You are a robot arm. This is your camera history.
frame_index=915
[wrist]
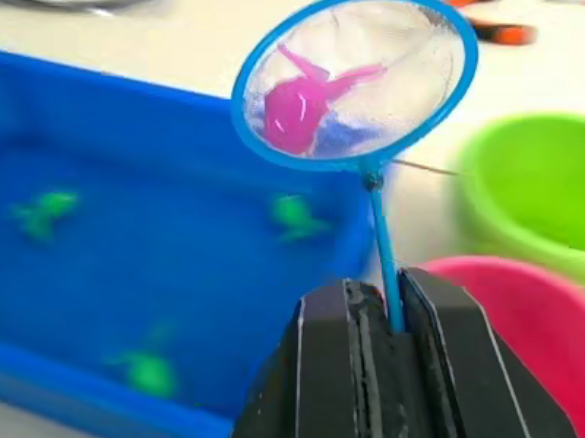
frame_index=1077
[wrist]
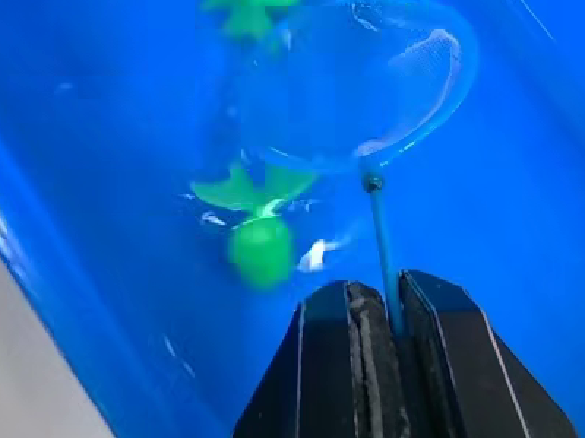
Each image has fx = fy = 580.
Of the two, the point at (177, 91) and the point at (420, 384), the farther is the point at (177, 91).
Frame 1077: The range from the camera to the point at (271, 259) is 16.1 centimetres.
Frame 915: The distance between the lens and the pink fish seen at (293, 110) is 17.8 centimetres.
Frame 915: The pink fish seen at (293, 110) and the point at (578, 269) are 15.8 centimetres apart.
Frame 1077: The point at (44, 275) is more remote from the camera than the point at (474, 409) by 6.9 centimetres.
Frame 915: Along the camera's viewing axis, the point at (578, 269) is 25.0 centimetres out.
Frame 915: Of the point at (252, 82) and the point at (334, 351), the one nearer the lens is the point at (334, 351).
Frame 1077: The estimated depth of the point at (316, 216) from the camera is 16.9 centimetres.
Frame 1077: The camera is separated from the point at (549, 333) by 17.5 centimetres.
